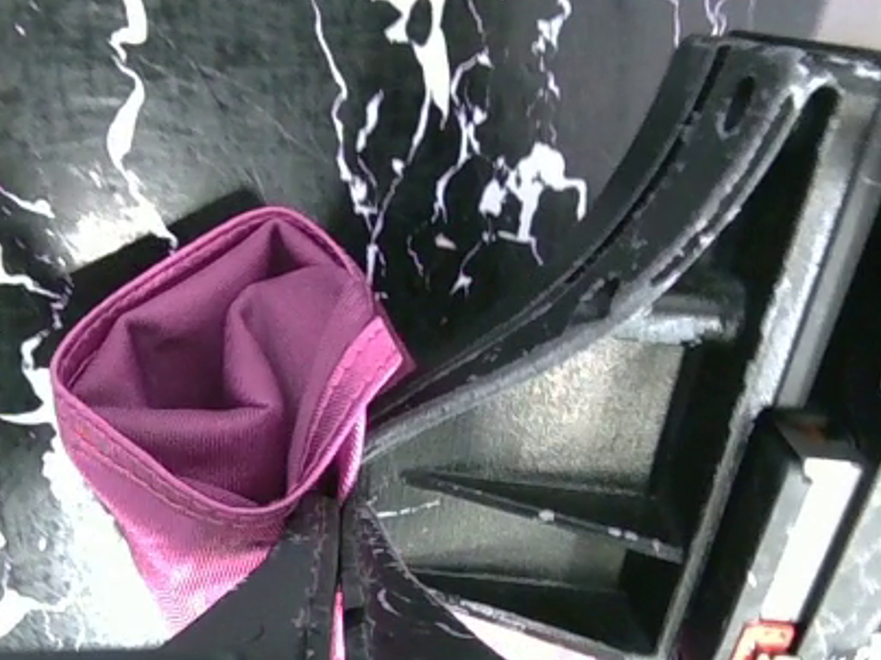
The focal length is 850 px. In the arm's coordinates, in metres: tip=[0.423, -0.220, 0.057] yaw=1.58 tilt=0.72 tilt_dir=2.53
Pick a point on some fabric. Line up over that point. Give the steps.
Fabric: at (214, 390)
Where the gripper would land: (256, 446)
Error right in the image ≈ -0.014 m
Error up in the image ≈ 0.018 m
Image right, in the arm's axes = (cos(yaw), sin(yaw)) = (cos(1.58), sin(1.58)) = (-0.009, 1.000)
Image up, in the arm's axes = (-sin(yaw), cos(yaw)) = (-1.000, -0.009)
Move = error right · image right + error up · image up = -0.014 · (-0.009, 1.000) + 0.018 · (-1.000, -0.009) = (-0.018, -0.014) m
Goal = tip + move = (0.423, -0.220) + (-0.018, -0.014) = (0.405, -0.234) m
Length of the move = √((-0.018)² + (-0.014)²) = 0.023 m
Lined up before moving (within 0.02 m)? 0.023 ≥ 0.02, so no
